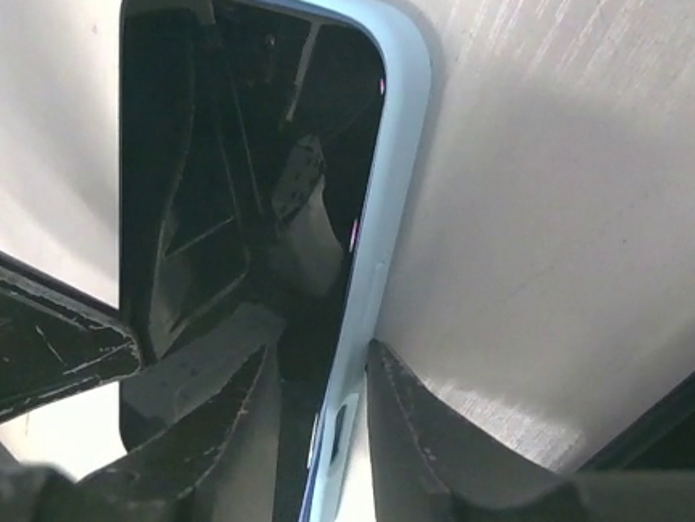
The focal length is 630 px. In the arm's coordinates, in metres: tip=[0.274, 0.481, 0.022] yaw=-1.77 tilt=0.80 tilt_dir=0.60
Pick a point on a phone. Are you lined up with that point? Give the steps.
Phone: pixel (275, 89)
Where the gripper would land if lowered straight down: (324, 356)
Error right in the picture ≈ -0.006 m
Error up in the picture ≈ 0.060 m
Picture right, in the arm's axes = (cos(yaw), sin(yaw)) = (cos(-1.77), sin(-1.77)) = (-0.198, -0.980)
Picture up, in the arm's axes = (-sin(yaw), cos(yaw)) = (0.980, -0.198)
Move = error right × picture right + error up × picture up = -0.006 × (-0.198, -0.980) + 0.060 × (0.980, -0.198) = (0.060, -0.006) m
Target = tip + move = (0.274, 0.481) + (0.060, -0.006) = (0.334, 0.475) m
Distance to move = √(0.060² + (-0.006)²) = 0.060 m
Lined up (within 0.02 m)? 0.060 ≥ 0.02, so no
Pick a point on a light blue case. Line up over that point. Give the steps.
Light blue case: pixel (390, 31)
Where the gripper would land if lowered straight down: (324, 356)
Error right in the picture ≈ 0.016 m
Error up in the picture ≈ 0.072 m
Picture right, in the arm's axes = (cos(yaw), sin(yaw)) = (cos(-1.77), sin(-1.77)) = (-0.198, -0.980)
Picture up, in the arm's axes = (-sin(yaw), cos(yaw)) = (0.980, -0.198)
Move = error right × picture right + error up × picture up = 0.016 × (-0.198, -0.980) + 0.072 × (0.980, -0.198) = (0.067, -0.030) m
Target = tip + move = (0.274, 0.481) + (0.067, -0.030) = (0.341, 0.451) m
Distance to move = √(0.067² + (-0.030)²) = 0.073 m
Lined up already (within 0.02 m)? 0.073 ≥ 0.02, so no
